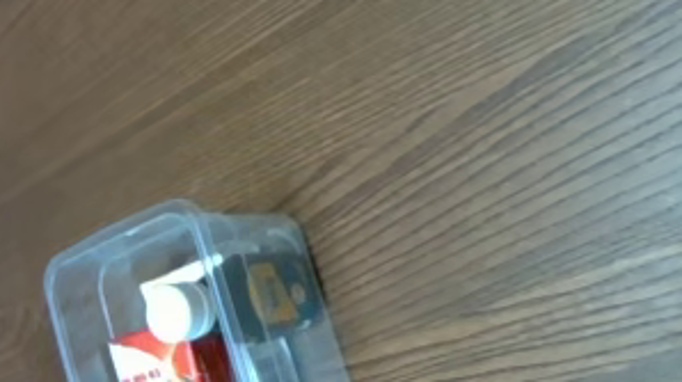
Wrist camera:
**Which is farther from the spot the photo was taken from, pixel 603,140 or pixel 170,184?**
pixel 170,184

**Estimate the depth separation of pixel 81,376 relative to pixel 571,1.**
about 9.9 centimeters

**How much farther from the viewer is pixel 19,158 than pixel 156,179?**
about 8.7 centimeters

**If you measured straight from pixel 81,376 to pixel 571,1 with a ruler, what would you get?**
about 37.0 centimeters

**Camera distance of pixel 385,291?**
about 46.2 centimeters

